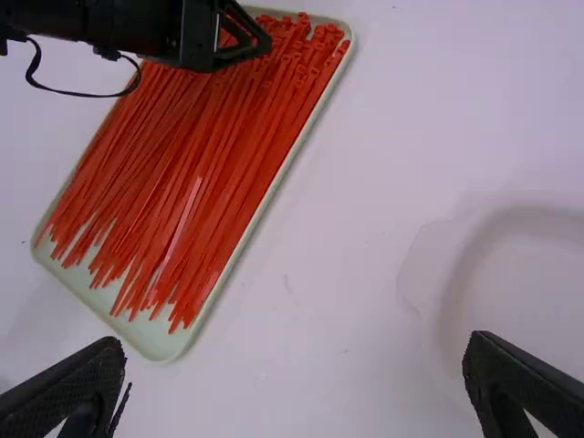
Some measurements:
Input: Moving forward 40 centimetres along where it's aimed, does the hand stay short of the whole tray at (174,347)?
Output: no
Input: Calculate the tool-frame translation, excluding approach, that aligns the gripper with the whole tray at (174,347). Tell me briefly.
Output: You'd move 10.7 centimetres to the left and 16.5 centimetres down.
